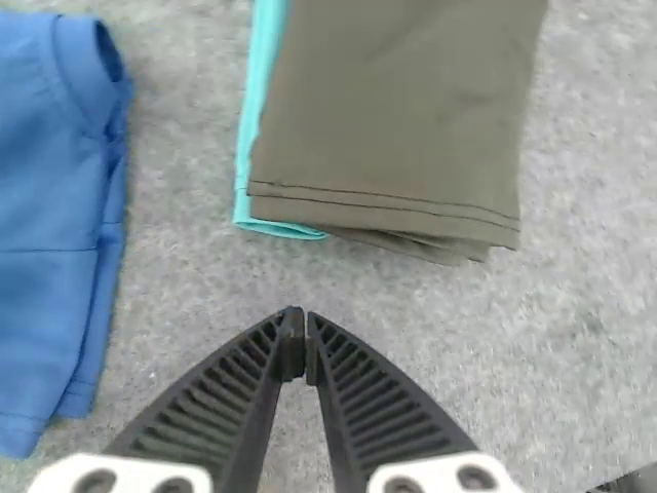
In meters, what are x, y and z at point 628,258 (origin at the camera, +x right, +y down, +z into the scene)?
(0.206, 0.008, 0.330)

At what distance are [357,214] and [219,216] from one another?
82 mm

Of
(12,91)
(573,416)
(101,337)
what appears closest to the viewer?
(12,91)

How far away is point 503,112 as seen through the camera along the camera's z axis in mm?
264

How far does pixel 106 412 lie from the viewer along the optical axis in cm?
23.5

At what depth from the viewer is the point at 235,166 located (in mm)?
264

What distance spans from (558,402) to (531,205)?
130 mm

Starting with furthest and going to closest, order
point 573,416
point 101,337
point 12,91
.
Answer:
point 573,416 > point 101,337 > point 12,91

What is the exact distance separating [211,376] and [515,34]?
0.258 metres

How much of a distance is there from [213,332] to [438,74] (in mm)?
188

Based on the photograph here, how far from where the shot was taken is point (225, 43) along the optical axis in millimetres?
270

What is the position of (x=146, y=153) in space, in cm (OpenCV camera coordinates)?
(-10.5, -5.1, 25.3)

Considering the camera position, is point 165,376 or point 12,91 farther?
point 165,376

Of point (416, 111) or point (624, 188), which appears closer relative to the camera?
point (416, 111)

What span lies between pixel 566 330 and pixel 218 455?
0.289m

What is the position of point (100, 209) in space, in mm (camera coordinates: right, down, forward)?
(-120, -19, 234)

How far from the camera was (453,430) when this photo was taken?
0.289ft

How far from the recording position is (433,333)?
11.27 inches

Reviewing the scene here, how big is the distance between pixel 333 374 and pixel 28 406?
195mm

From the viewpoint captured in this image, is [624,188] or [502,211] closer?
[502,211]

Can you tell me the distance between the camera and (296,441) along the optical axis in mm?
258

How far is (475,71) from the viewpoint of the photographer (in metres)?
0.262

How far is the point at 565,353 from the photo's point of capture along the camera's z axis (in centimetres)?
30.9
